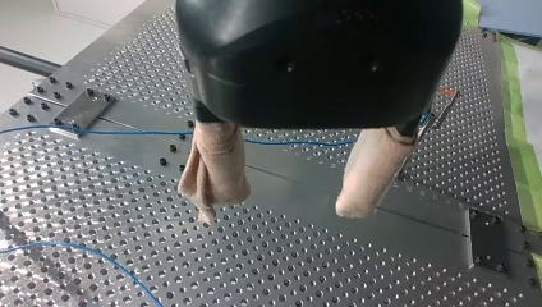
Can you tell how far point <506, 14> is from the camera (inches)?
41.1 in.
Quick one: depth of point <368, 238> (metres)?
0.523 m.
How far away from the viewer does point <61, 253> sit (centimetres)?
44.6 cm.
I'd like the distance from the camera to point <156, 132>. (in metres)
0.585 m.
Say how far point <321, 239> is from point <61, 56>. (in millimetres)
1694 mm.
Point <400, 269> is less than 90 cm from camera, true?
Yep.
